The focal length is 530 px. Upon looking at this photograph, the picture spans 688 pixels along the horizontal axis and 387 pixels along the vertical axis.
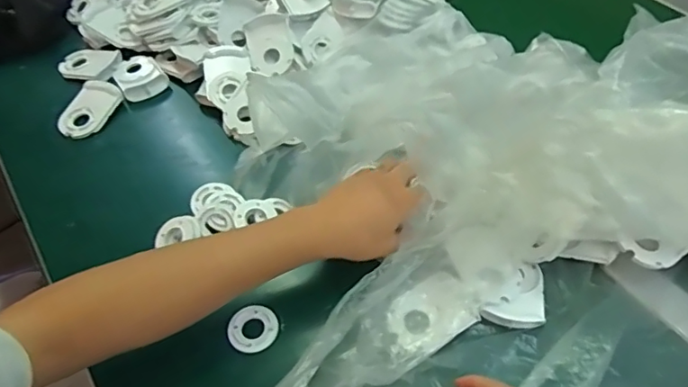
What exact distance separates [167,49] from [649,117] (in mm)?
578

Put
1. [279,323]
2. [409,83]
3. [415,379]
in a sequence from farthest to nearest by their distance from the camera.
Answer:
1. [409,83]
2. [279,323]
3. [415,379]

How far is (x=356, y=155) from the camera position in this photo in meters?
0.542

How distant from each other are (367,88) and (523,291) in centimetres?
25.0

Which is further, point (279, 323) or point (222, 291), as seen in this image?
point (279, 323)

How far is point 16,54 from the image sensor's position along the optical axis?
2.416 feet

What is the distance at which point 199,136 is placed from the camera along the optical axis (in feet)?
2.125

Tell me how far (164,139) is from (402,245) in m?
0.333

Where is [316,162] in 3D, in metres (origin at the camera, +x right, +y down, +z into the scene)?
(-0.028, -0.032, 0.546)

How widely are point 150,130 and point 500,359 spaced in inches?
18.78

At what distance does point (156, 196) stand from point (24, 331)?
23.5 cm

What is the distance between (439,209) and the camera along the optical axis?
1.629 ft

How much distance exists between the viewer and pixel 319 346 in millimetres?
444

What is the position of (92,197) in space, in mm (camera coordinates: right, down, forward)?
(-280, 5, 588)

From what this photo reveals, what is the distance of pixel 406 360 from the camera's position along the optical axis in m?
0.442

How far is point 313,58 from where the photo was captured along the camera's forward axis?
0.686 m

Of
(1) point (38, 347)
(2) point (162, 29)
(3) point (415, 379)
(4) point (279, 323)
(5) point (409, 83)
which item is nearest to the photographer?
(1) point (38, 347)

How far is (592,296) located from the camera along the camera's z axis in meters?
0.490

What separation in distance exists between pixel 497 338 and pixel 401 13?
0.420 meters

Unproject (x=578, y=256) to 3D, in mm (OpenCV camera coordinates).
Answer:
(229, 61, 516)

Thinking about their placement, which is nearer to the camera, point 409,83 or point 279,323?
point 279,323

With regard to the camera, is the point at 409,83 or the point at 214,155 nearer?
the point at 409,83

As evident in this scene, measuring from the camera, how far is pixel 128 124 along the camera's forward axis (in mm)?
665
